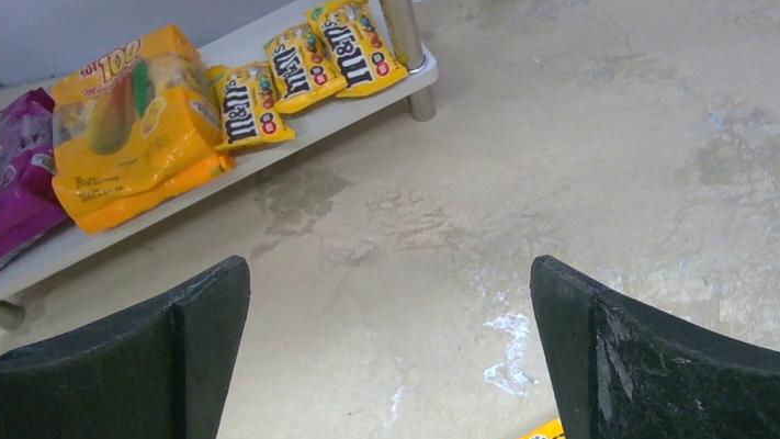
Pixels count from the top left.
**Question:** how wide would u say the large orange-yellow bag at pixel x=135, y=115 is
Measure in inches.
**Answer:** Approx. 5.5 inches.

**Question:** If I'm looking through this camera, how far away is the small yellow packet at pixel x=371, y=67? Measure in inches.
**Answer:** Approx. 16.4 inches.

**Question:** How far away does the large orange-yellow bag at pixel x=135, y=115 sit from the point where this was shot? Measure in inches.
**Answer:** Approx. 15.8 inches.

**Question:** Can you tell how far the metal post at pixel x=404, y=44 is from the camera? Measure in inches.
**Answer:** Approx. 15.8 inches.

